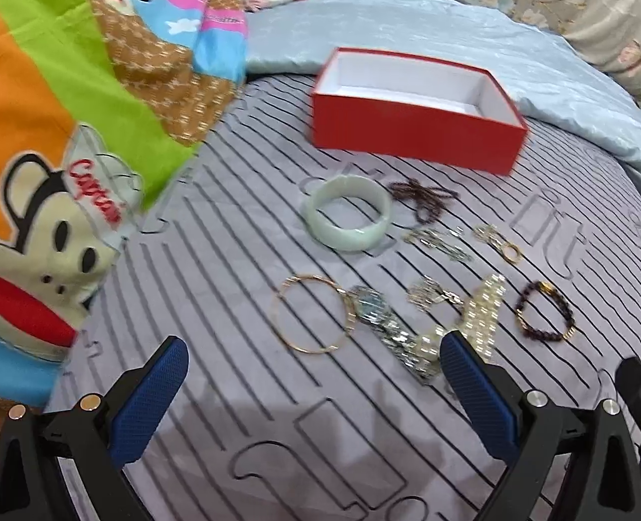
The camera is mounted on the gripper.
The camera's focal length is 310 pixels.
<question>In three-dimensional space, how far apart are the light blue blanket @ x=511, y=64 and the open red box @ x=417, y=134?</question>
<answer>0.441 m</answer>
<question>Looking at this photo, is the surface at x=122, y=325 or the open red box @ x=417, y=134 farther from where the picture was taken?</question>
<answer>the open red box @ x=417, y=134</answer>
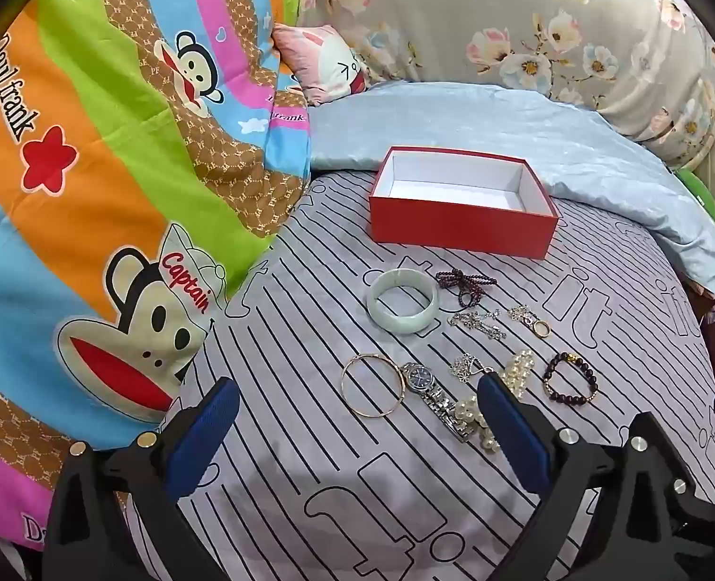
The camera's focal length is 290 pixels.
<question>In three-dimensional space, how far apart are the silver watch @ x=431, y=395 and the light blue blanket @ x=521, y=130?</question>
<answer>0.707 m</answer>
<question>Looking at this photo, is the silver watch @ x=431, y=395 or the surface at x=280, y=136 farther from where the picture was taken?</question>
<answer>the surface at x=280, y=136</answer>
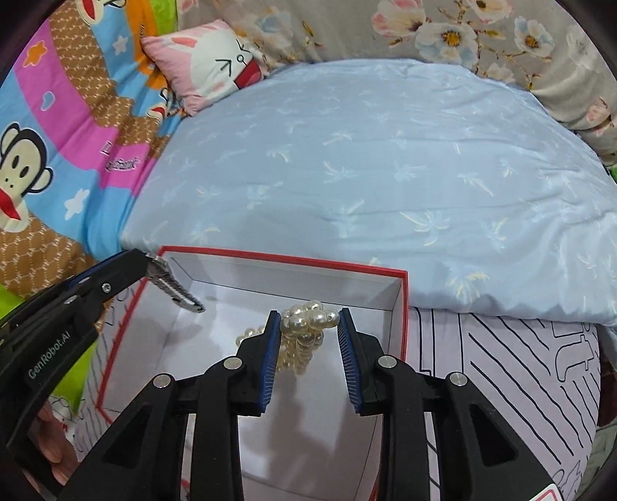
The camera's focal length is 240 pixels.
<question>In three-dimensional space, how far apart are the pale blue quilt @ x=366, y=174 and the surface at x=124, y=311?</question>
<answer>0.359 m</answer>
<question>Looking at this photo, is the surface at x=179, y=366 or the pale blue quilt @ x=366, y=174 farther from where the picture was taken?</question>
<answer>the pale blue quilt @ x=366, y=174</answer>
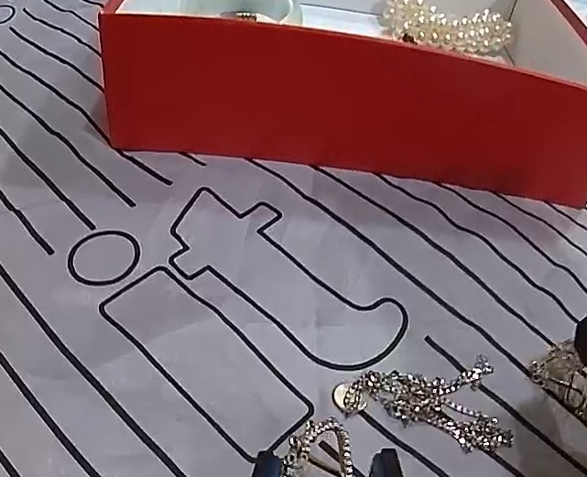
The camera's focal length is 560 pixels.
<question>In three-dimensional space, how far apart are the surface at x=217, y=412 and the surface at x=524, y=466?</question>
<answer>0.101 m</answer>
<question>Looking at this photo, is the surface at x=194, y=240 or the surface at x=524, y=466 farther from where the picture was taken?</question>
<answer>the surface at x=194, y=240</answer>
